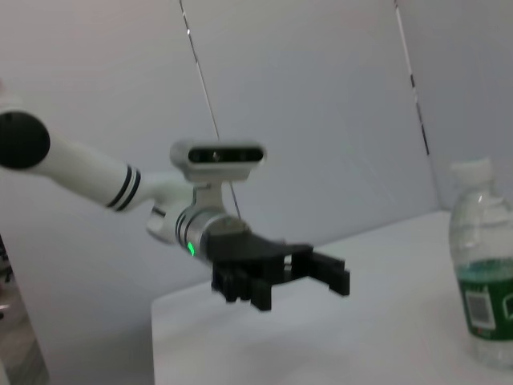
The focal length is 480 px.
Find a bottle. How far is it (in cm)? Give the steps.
Position in the image: (486, 273)
Edges: (480, 159), (480, 362)
Size in the image = 362 - 159 = 203 px
Physical size ≈ 17.5 cm
Depth = focal length * physical size / size in the image = 480 * 17.5 / 203 = 41.4 cm
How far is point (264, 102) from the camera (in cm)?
89.9
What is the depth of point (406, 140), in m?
0.97
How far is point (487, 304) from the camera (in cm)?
39.4
